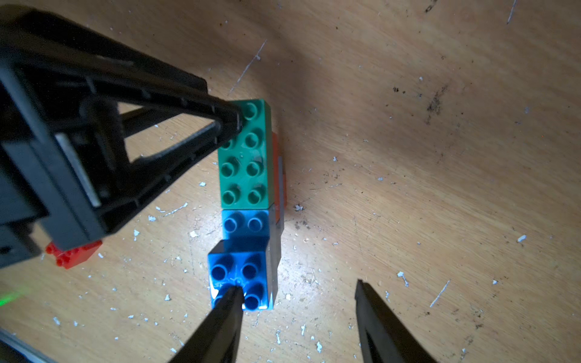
### What lateral and vertical jog brings the TCP onto the line toward the green brick seen at (245, 157)?
A: left by 0.030 meters; up by 0.044 meters
B: right by 0.030 meters; down by 0.044 meters
C: left by 0.030 meters; down by 0.044 meters
D: right by 0.030 meters; up by 0.044 meters
A

### What lateral and vertical jog brings the TCP onto the line toward the light blue brick seen at (245, 224)?
A: left by 0.030 meters; up by 0.009 meters
B: right by 0.030 meters; up by 0.009 meters
A

### aligned with the dark blue brick seen at (239, 276) within 0.01 meters?
A: Yes
B: No
B

### How far ahead of your fingertips is the light blue brick seen at (245, 224), counting only the way the gripper faces?
A: 0.071 meters
B: 0.039 meters
B

### In gripper-forward terms, how far away is the green brick seen at (245, 157) from the tips?
A: 0.033 meters
B: 0.091 meters
C: 0.055 meters
C

